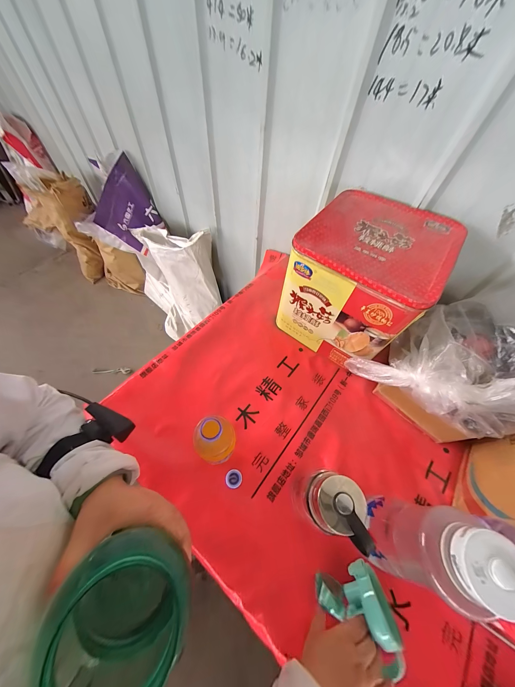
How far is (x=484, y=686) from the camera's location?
1.107 ft

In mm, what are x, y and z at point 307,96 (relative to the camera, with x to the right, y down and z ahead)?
(99, -495, 448)

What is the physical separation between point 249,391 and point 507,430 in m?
0.47

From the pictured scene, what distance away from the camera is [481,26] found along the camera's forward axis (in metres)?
0.32

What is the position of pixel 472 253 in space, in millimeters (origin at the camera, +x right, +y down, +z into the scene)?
(485, -203, 506)

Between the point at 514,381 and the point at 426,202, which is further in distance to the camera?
the point at 426,202

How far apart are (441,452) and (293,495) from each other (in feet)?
1.16

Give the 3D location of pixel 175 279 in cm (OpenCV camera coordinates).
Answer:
(-44.1, -34.5, 120.4)

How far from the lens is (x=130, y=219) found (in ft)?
4.04

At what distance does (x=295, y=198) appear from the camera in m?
0.71

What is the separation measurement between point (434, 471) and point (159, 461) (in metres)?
0.58

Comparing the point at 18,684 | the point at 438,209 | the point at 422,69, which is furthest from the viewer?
the point at 438,209

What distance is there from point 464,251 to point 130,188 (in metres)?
1.47

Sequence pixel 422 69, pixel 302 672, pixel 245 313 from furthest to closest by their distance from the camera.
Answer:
pixel 245 313, pixel 422 69, pixel 302 672

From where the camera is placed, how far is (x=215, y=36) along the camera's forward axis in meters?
0.53

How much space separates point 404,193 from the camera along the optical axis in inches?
19.52

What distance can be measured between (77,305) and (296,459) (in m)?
2.14

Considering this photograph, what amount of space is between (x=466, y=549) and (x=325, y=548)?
0.781 ft

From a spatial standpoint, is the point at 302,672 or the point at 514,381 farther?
the point at 514,381

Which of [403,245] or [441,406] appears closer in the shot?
[441,406]

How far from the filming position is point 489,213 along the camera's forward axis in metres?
0.44

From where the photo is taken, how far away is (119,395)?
0.52m

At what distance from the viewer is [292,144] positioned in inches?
21.62
